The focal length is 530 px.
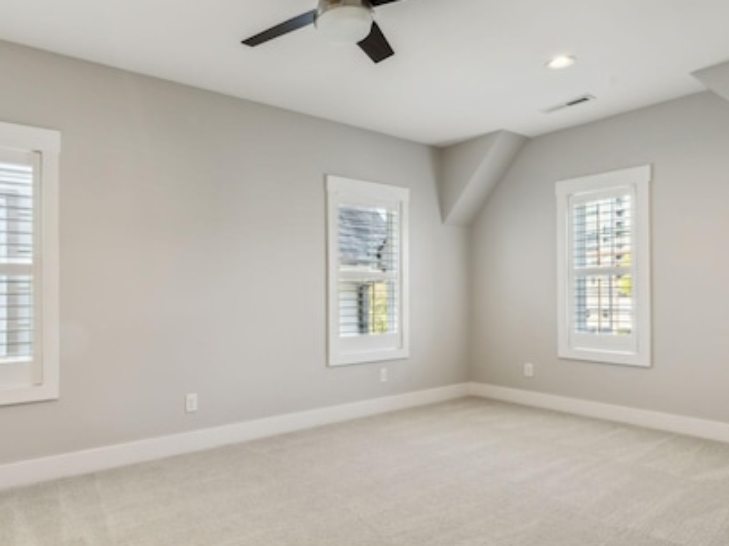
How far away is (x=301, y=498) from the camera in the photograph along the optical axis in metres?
2.94

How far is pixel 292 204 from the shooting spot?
4.49 m

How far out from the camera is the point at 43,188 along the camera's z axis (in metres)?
3.06

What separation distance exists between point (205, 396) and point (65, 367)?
104 centimetres

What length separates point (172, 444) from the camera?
356 cm

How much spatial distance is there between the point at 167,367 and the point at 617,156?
423 centimetres

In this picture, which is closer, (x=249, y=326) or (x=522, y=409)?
(x=249, y=326)

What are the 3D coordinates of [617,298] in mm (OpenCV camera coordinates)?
(2197, 243, 5114)

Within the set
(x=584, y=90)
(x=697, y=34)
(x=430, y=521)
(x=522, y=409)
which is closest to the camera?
(x=430, y=521)

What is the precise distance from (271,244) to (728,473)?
3468 millimetres

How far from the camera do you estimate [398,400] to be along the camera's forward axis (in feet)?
17.3

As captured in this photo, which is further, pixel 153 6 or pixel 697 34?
pixel 697 34

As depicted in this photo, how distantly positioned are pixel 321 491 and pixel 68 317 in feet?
6.26

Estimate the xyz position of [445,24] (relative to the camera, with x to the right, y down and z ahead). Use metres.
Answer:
(0.43, -1.41, 3.22)

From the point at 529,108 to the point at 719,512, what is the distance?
3.21 metres

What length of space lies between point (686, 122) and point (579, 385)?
2373mm

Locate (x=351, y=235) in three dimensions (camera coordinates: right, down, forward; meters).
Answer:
(-0.14, -0.34, 5.04)

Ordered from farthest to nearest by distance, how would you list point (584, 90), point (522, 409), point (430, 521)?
1. point (522, 409)
2. point (584, 90)
3. point (430, 521)

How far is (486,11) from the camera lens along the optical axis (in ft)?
10.2

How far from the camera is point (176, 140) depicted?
372cm

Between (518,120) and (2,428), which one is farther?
(518,120)

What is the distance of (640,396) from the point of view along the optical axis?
491cm

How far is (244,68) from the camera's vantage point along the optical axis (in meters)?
3.61
